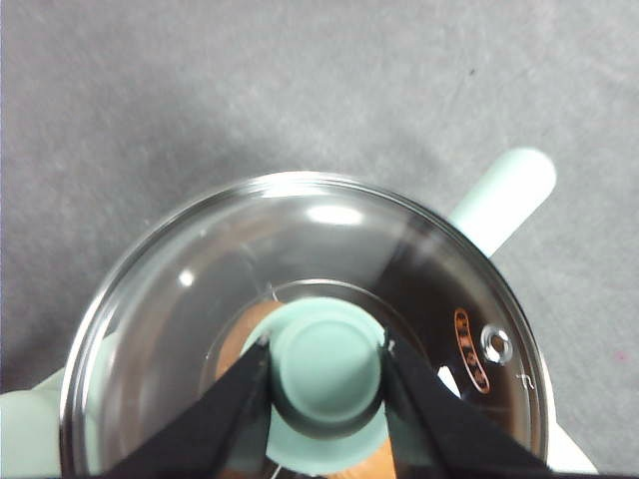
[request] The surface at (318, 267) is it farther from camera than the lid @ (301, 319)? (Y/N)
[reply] Y.
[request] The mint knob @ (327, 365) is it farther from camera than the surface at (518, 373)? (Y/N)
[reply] N.
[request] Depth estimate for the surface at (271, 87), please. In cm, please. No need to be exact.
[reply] About 37cm.
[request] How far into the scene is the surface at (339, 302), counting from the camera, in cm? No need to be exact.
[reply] 12cm, roughly.
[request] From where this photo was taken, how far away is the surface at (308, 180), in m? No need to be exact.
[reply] 0.17m, roughly.
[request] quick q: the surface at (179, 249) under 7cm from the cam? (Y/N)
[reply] N.
